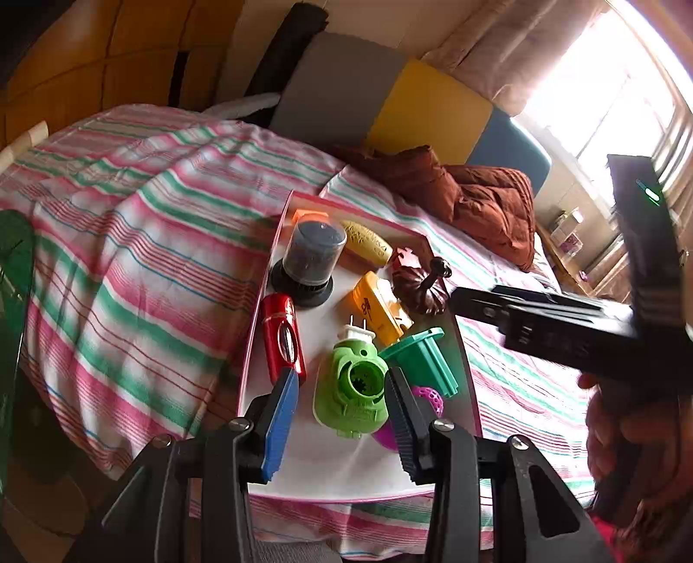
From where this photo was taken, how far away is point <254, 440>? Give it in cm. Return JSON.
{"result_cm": 7.2}
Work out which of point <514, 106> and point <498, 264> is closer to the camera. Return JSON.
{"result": "point <498, 264>"}
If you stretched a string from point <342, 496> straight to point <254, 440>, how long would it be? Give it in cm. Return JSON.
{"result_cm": 11.9}
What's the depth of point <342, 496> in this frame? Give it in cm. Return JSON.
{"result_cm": 14.6}
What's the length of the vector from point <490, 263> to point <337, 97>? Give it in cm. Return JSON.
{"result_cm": 80.2}
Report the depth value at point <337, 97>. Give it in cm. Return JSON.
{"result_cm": 76.8}
